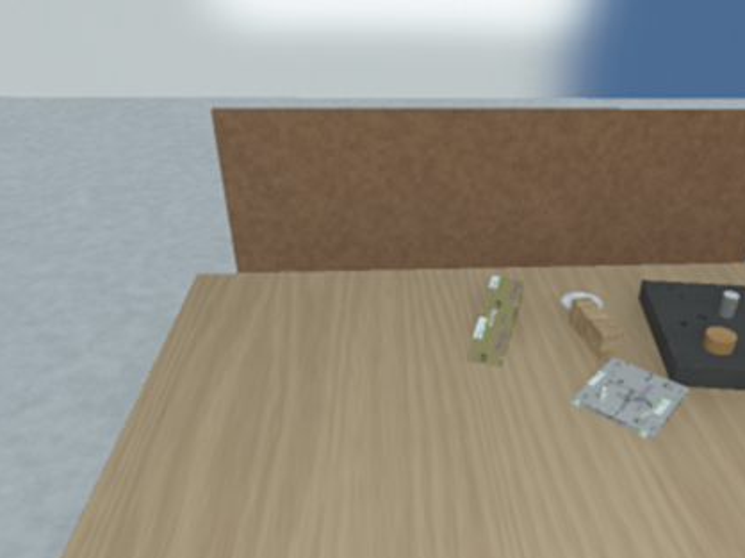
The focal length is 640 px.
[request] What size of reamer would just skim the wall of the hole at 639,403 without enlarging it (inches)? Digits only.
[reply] 1.1
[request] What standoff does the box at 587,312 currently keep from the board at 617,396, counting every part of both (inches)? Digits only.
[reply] 0.3
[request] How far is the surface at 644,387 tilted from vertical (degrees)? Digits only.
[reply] 89
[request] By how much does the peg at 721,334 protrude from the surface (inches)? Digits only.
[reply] 0.7
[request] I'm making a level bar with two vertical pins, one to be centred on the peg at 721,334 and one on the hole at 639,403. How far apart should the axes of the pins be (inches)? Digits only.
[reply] 5.7
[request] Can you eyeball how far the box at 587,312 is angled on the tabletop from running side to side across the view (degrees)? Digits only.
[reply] 80
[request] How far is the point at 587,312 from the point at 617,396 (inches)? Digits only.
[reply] 5.5
